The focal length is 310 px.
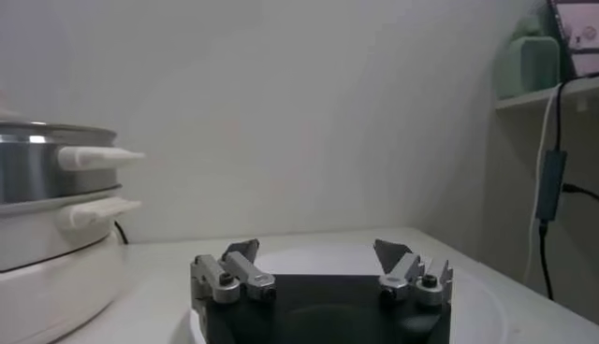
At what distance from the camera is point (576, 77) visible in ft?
2.088

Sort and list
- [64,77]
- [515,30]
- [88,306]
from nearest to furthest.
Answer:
[88,306], [64,77], [515,30]

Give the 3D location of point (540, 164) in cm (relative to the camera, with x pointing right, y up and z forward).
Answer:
(46.7, 1.6, 59.7)

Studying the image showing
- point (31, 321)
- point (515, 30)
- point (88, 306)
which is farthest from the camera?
point (515, 30)

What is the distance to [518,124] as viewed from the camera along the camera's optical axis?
2.393 feet

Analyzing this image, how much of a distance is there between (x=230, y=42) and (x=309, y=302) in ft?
2.093

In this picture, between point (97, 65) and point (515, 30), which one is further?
point (515, 30)

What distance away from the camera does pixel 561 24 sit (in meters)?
0.642

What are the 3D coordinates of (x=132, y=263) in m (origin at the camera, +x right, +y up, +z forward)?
(-0.303, -0.160, 0.540)

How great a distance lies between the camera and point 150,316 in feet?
1.174

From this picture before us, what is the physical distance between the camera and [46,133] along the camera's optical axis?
0.972 feet

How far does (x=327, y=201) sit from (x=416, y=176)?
0.713ft

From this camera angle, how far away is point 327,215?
2.299 feet

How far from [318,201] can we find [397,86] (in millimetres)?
315

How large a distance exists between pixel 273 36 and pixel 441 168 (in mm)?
485

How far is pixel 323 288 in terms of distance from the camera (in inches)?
5.91

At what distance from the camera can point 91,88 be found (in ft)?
2.110

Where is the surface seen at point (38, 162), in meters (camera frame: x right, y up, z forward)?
(-0.252, 0.011, 0.289)

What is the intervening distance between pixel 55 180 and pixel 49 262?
0.264 feet

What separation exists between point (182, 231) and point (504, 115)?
793 mm

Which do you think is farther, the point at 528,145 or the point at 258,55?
the point at 528,145

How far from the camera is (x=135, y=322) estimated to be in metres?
0.345

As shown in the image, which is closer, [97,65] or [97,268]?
[97,268]
